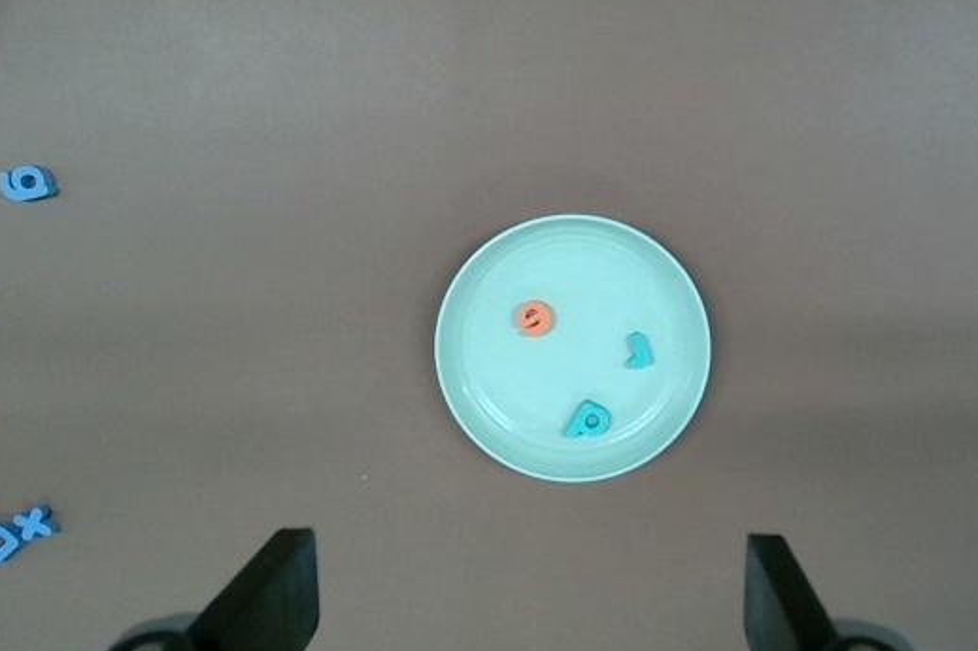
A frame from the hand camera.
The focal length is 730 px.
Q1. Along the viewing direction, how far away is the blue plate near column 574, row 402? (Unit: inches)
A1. 21.7

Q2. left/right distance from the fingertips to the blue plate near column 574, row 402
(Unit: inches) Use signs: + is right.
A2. +0.2

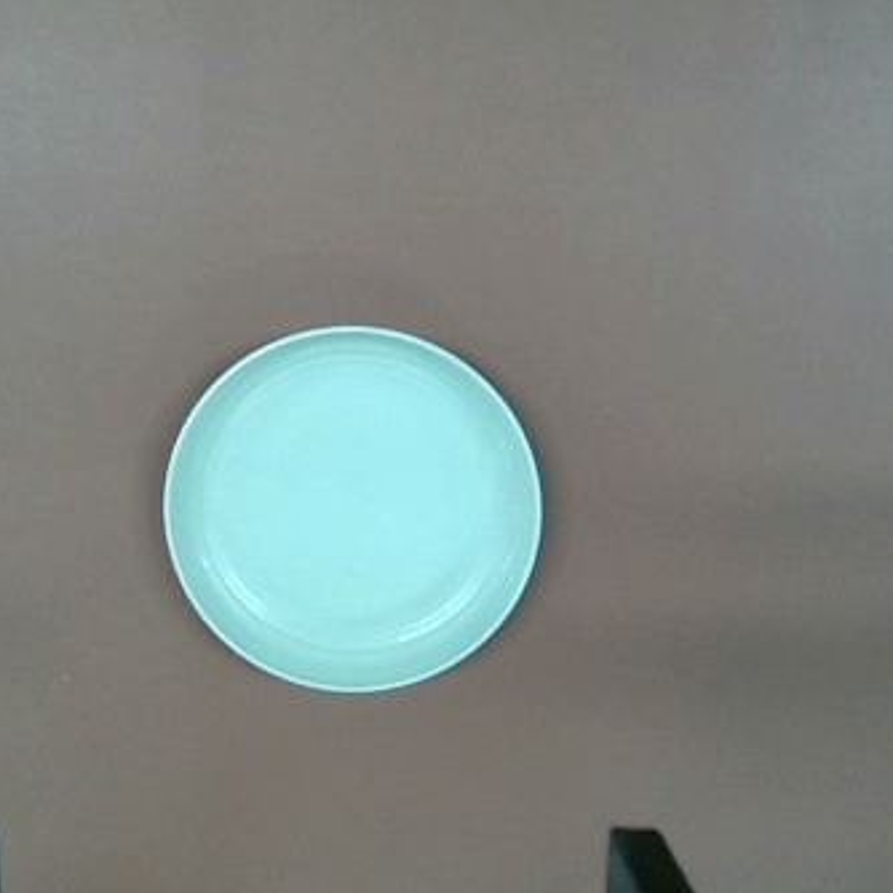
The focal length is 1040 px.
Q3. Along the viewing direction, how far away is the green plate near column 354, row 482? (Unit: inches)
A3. 22.0

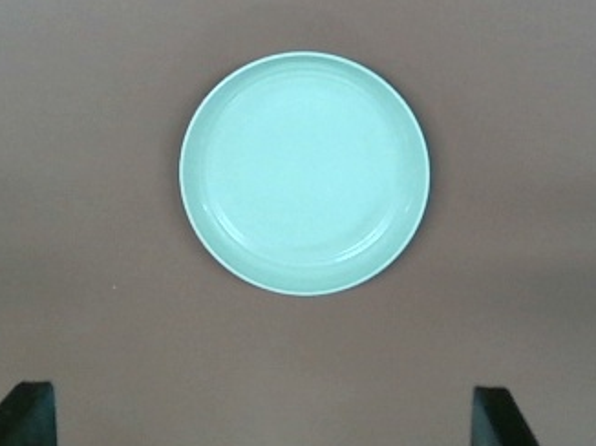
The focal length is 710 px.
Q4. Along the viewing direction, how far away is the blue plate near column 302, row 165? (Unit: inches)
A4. 22.8

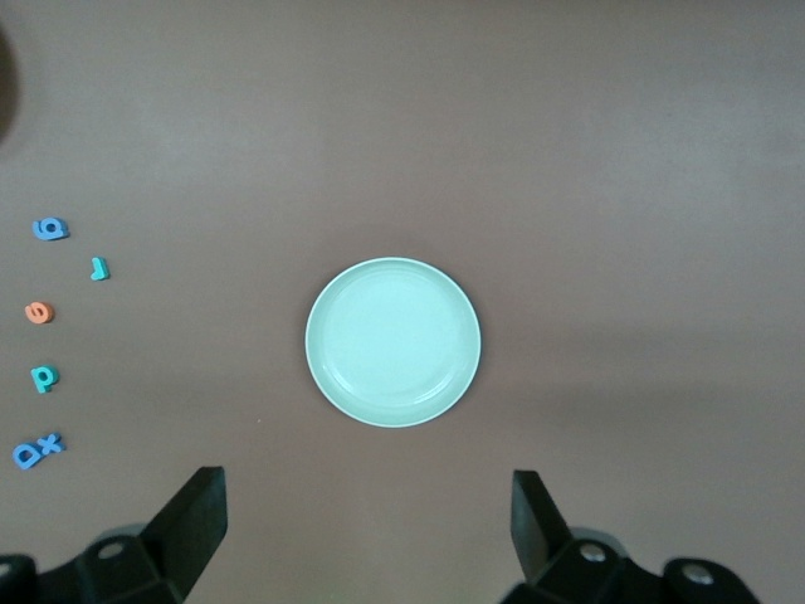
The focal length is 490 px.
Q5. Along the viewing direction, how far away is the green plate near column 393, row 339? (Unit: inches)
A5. 22.4

